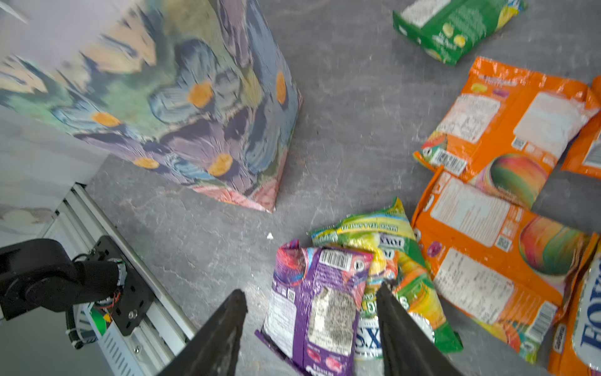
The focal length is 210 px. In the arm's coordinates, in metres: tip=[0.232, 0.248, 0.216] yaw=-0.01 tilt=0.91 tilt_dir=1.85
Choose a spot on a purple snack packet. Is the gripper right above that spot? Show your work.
Purple snack packet: pixel (320, 277)
Going straight down, the gripper lands at: (355, 284)
Gap right in the picture ~ -0.038 m
Gap up in the picture ~ 0.007 m
Picture right, in the arm's axes = (cos(yaw), sin(yaw)) = (cos(-0.01), sin(-0.01)) = (1.000, -0.010)
Picture up, in the arm's axes = (-sin(yaw), cos(yaw)) = (0.010, 1.000)
Move = gap right * picture right + gap up * picture up = -0.038 * (1.000, -0.010) + 0.007 * (0.010, 1.000) = (-0.038, 0.007) m
Goal = tip + move = (0.232, 0.248) + (-0.038, 0.007) = (0.194, 0.255) m
Distance to move = sqrt((-0.038)**2 + 0.007**2) = 0.039 m
Lined up (within 0.02 m)? 0.039 >= 0.02, so no
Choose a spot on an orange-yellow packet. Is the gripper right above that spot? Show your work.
Orange-yellow packet: pixel (518, 112)
Going straight down, the gripper lands at: (355, 284)
Gap right in the picture ~ 0.204 m
Gap up in the picture ~ 0.174 m
Picture right, in the arm's axes = (cos(yaw), sin(yaw)) = (cos(-0.01), sin(-0.01)) = (1.000, -0.010)
Picture up, in the arm's axes = (-sin(yaw), cos(yaw)) = (0.010, 1.000)
Move = gap right * picture right + gap up * picture up = 0.204 * (1.000, -0.010) + 0.174 * (0.010, 1.000) = (0.206, 0.172) m
Goal = tip + move = (0.232, 0.248) + (0.206, 0.172) = (0.438, 0.420) m
Distance to move = sqrt(0.206**2 + 0.172**2) = 0.268 m
Lined up (within 0.02 m)? 0.268 >= 0.02, so no
